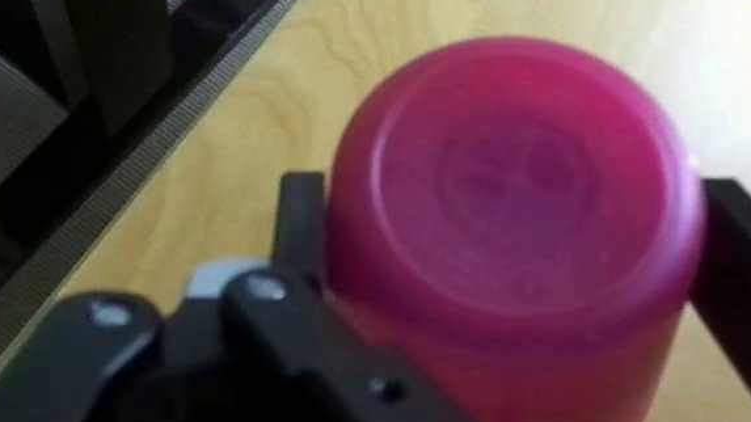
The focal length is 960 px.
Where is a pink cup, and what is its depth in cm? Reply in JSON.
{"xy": [517, 206], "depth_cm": 15.1}
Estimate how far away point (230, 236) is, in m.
0.37
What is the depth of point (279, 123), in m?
0.39
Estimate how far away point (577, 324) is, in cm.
14.2
